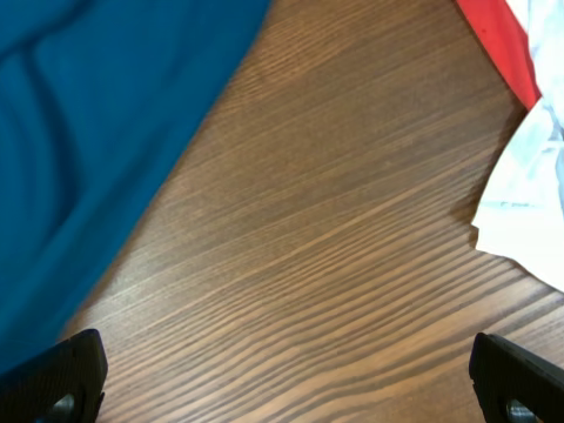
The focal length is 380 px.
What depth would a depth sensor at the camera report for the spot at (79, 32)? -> 30.7 cm.
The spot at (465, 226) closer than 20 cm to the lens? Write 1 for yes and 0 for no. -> 0
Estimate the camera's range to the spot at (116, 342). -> 32.4 cm.
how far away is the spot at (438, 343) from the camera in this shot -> 30.6 cm.
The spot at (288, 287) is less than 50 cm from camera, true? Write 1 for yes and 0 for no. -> 1
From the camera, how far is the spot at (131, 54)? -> 30.6 cm.
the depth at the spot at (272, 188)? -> 30.6 cm.
